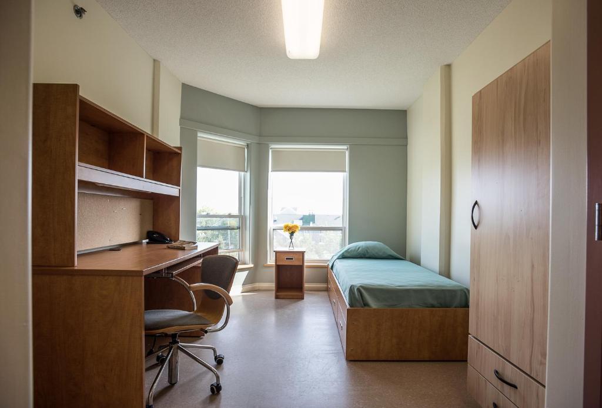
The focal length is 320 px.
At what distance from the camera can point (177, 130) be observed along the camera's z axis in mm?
4027

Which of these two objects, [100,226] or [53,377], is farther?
[100,226]

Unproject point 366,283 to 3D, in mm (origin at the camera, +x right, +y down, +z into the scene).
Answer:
(575, 693, 2777)

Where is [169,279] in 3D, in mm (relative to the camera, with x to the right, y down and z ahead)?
(-1282, 737, 3092)

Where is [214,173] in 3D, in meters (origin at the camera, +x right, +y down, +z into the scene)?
(-1.26, -0.44, 4.62)

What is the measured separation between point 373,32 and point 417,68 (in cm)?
100

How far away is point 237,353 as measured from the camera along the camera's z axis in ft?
8.93

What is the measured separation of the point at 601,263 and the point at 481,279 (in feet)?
3.29

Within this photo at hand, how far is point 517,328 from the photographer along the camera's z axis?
145 cm

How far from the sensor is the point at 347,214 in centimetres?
506

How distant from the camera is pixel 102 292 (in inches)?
69.1

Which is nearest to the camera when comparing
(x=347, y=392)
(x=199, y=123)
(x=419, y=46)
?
(x=347, y=392)

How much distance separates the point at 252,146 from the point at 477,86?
3.15m

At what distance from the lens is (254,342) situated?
9.75 feet

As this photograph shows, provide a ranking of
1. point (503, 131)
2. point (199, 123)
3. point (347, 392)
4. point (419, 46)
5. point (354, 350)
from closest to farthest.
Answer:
point (503, 131) < point (347, 392) < point (354, 350) < point (419, 46) < point (199, 123)

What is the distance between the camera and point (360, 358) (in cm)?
261

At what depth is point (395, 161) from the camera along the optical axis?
5.08m

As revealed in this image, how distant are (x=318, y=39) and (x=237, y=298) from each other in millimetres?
3439

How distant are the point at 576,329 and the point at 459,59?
10.3 feet

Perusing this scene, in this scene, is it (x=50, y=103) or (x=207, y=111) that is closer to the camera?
(x=50, y=103)

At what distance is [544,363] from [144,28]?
3676 mm

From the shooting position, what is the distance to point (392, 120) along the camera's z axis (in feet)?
16.7

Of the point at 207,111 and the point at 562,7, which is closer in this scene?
the point at 562,7
